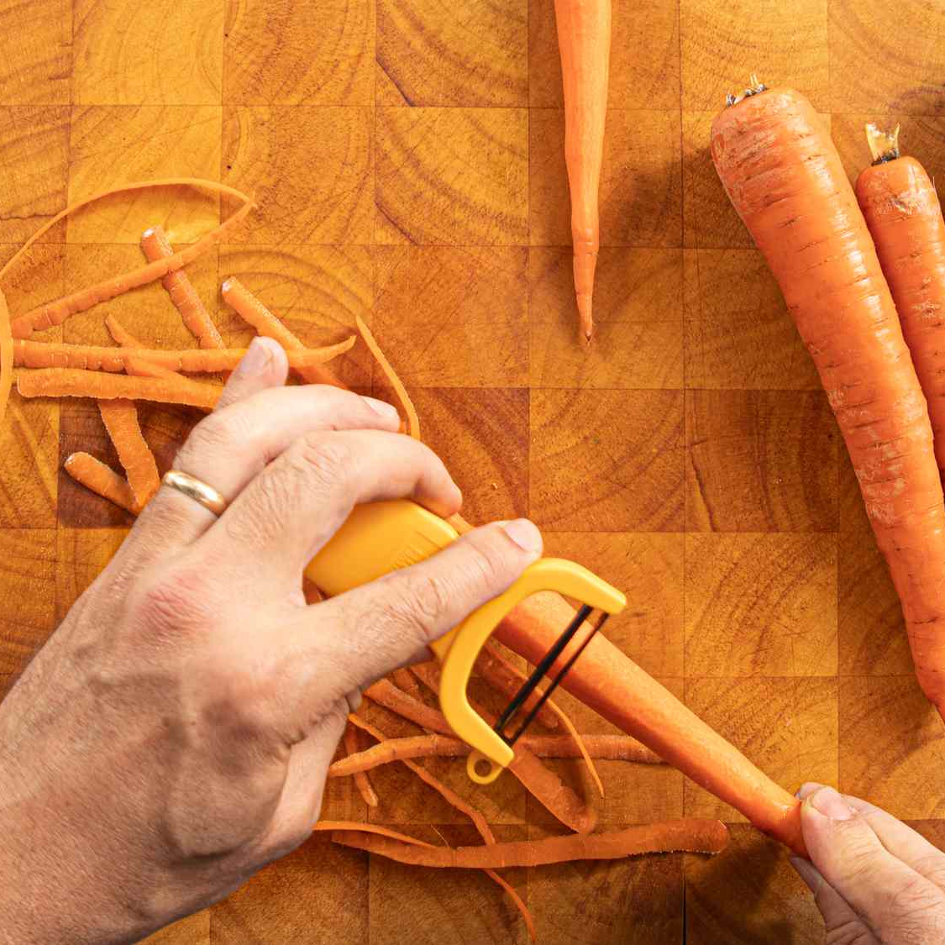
(1) What does the long carrot shaving near 546,848 measure lengthwise (m)?
Solution: 0.14 meters
(2) Do you think the yellow vegetable peeler or the curled carrot peel near 115,385 is closer to the camera?
Solution: The yellow vegetable peeler
